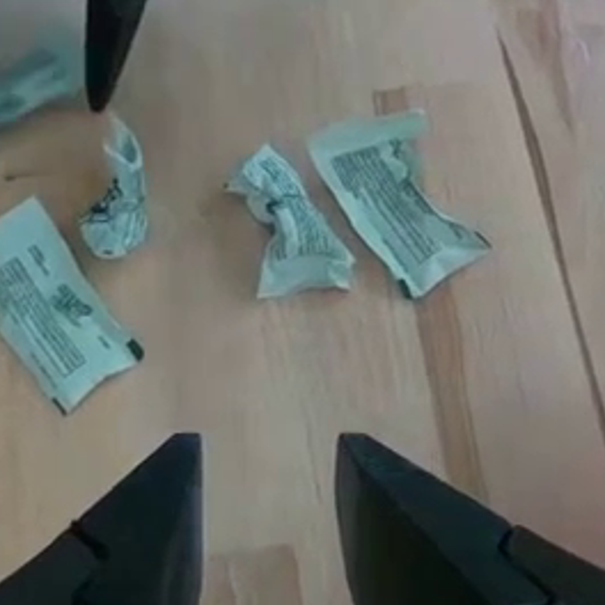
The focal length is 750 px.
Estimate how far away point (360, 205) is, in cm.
22.1
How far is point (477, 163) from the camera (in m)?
0.225
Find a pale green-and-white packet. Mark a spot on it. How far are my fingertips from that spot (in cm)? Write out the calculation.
Where the fingertips would meet: pixel (288, 475), depth ≈ 10.9 cm
Pale green-and-white packet: pixel (425, 244), depth ≈ 21.4 cm
Ahead = object depth - fingertip depth = 21.4 - 10.9 = 10.5 cm
Right of the fingertips ≈ 4.9 cm
Down from the fingertips ≈ -4.8 cm
Straight-line distance = sqrt(ahead^2 + right^2 + down^2) = sqrt(10.5^2 + 4.9^2 + (-4.8)^2) = 12.5 cm
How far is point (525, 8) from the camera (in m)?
0.238
